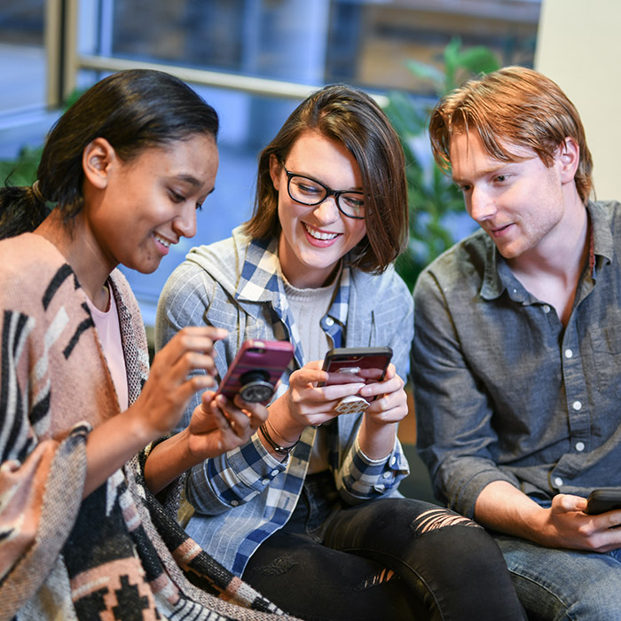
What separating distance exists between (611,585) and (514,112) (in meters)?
0.99

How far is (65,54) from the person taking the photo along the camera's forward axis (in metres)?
4.12

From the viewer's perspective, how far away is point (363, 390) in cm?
143

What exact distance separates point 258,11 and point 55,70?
112 centimetres

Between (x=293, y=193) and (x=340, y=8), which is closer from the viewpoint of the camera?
(x=293, y=193)

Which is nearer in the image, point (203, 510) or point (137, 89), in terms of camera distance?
point (137, 89)

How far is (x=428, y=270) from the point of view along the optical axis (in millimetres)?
1974

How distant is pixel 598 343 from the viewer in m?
1.83

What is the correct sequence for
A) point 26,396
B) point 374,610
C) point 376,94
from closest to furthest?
point 26,396 → point 374,610 → point 376,94

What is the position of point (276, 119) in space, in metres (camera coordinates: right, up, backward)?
(-0.18, 1.02, -4.32)

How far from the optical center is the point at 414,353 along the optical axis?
1.97m

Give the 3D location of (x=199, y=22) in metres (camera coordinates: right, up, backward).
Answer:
(-0.61, 1.57, -4.41)

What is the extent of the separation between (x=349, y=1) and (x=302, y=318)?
299cm

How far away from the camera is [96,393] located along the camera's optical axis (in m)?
1.23

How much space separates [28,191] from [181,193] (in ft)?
0.90

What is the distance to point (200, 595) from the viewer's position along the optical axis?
1353 mm

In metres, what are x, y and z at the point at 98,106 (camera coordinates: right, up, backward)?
(-0.32, 0.31, -1.24)

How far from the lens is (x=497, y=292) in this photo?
1.88 m

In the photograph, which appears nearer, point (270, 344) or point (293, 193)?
point (270, 344)

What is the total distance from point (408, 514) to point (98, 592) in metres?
0.66

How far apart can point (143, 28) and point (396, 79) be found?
1.39 metres

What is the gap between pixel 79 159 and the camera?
48.8 inches

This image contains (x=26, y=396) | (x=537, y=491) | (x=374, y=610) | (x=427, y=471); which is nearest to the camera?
(x=26, y=396)
